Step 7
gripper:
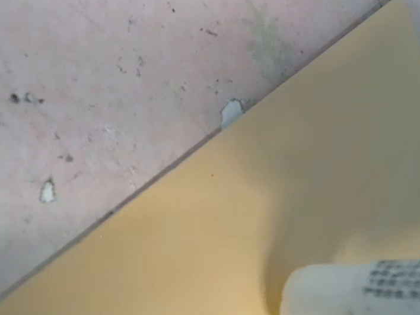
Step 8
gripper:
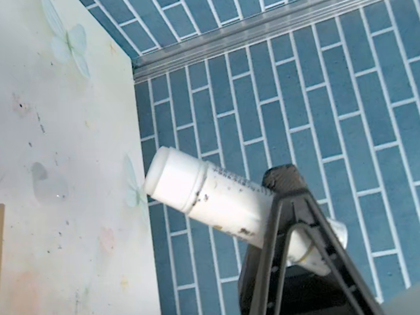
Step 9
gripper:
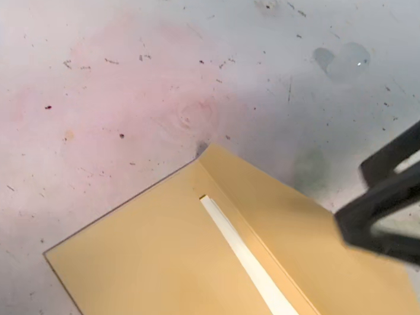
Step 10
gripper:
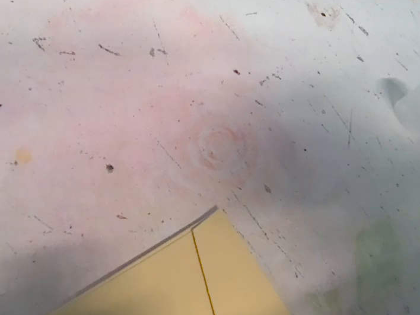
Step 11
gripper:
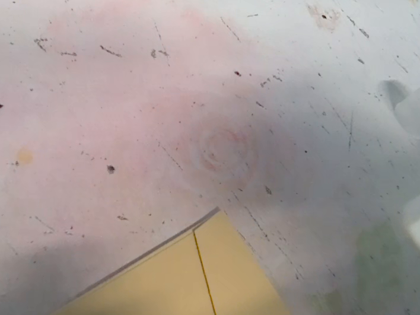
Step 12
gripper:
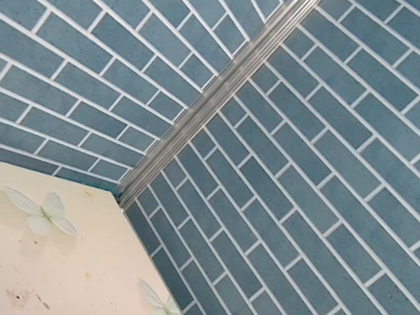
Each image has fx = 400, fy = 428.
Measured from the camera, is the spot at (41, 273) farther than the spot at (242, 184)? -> no
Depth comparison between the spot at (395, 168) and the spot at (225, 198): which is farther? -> the spot at (225, 198)
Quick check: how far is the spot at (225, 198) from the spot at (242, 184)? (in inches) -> about 1.6 in
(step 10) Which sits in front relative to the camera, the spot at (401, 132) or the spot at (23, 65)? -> the spot at (23, 65)
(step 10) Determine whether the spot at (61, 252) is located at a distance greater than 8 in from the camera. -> no
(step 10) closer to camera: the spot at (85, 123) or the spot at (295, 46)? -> the spot at (85, 123)
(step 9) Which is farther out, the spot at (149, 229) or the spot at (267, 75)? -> the spot at (267, 75)
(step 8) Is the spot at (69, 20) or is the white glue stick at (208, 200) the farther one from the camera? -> the spot at (69, 20)
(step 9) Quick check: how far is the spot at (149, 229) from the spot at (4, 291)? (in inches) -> about 3.2 in
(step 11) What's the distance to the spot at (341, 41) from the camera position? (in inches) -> about 11.3 in
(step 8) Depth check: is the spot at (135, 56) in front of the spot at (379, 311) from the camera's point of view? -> no
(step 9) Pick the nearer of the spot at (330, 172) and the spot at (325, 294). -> the spot at (325, 294)
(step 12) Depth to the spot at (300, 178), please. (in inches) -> about 27.2 in
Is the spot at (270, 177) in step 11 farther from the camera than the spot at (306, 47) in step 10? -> no
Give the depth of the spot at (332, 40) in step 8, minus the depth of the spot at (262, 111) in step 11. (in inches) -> 20.4 in
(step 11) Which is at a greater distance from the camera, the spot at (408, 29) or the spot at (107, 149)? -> the spot at (408, 29)
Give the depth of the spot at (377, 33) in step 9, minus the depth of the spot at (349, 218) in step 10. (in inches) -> 8.4 in
